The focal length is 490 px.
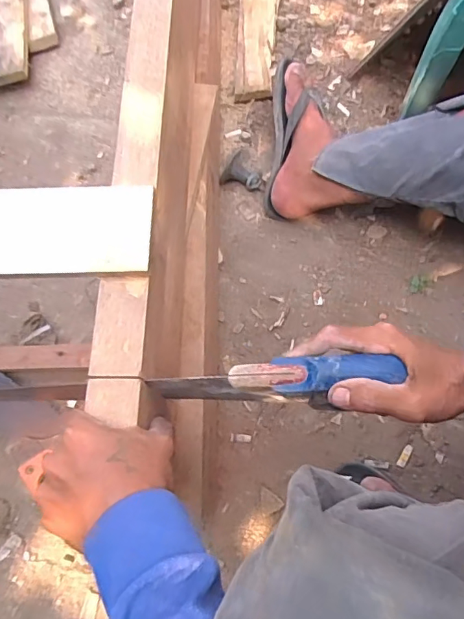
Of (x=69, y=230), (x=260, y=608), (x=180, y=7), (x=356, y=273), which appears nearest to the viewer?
(x=260, y=608)

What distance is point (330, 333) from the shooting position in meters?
0.400

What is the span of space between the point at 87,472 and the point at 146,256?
0.609ft

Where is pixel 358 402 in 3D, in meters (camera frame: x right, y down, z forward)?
(0.098, 0.071, 0.371)

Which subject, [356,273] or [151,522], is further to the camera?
[356,273]

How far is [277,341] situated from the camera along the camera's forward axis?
2.374 feet

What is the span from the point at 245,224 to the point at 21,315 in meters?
0.375

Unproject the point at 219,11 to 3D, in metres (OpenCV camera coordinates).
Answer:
(-0.021, -0.534, 0.888)

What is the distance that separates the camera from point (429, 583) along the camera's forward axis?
157mm

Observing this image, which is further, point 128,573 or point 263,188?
point 263,188

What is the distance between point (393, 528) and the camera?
0.187m

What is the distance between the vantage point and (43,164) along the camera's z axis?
843 mm

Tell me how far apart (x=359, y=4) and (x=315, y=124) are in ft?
1.106

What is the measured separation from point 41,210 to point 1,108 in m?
0.543

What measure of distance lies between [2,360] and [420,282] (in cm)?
61.9

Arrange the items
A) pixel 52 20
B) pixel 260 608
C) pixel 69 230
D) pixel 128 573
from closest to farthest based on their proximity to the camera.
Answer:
pixel 260 608, pixel 128 573, pixel 69 230, pixel 52 20

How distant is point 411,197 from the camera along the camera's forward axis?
0.625 meters

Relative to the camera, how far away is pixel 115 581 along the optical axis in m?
0.308

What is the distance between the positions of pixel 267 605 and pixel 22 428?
597mm

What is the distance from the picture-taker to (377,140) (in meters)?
0.666

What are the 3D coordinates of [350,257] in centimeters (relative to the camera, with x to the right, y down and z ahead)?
(18.5, -8.1, 75.3)

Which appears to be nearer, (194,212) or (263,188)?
(194,212)

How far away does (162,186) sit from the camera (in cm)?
50.5
